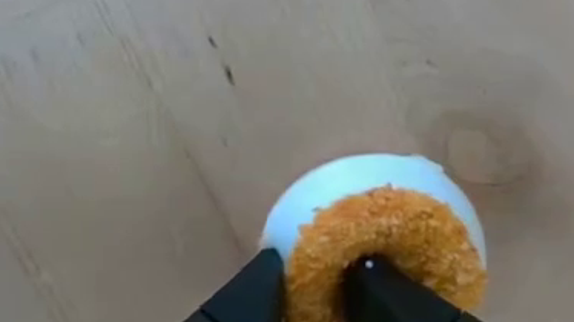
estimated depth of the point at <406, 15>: 11 cm
